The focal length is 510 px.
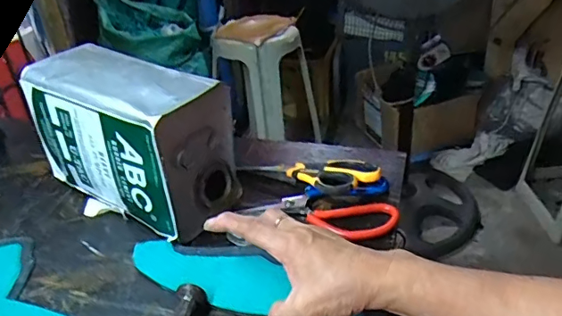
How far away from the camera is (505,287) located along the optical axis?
1.202ft

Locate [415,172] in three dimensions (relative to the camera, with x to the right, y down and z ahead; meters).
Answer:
(0.462, 0.051, 1.748)

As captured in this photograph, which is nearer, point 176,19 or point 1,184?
point 1,184

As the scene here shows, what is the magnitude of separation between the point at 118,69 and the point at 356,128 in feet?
5.724

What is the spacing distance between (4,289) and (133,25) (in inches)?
61.16

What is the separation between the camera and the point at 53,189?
2.113ft

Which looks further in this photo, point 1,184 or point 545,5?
point 545,5

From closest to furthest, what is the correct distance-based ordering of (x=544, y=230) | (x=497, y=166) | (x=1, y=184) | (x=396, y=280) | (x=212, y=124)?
1. (x=396, y=280)
2. (x=212, y=124)
3. (x=1, y=184)
4. (x=544, y=230)
5. (x=497, y=166)

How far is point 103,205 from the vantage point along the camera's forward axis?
598 millimetres

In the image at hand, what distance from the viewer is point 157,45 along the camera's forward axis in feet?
6.067

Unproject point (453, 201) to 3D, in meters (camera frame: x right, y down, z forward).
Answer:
(0.558, 0.140, 1.643)

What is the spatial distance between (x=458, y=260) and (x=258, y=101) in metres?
0.822

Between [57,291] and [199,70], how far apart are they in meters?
1.513

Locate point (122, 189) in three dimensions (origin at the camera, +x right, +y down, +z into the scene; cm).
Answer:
(-16.9, 3.4, 54.3)

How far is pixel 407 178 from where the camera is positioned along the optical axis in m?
1.710

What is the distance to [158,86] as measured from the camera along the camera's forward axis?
51.0 cm

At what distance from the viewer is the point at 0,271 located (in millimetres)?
527

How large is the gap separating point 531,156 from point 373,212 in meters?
1.435

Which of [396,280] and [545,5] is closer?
[396,280]

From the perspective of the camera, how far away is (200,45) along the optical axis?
81.04 inches

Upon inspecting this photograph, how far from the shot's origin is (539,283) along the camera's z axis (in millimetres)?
364

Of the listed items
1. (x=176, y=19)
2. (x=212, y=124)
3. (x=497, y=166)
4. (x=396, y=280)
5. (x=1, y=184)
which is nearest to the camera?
(x=396, y=280)

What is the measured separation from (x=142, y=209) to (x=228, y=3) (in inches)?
65.63
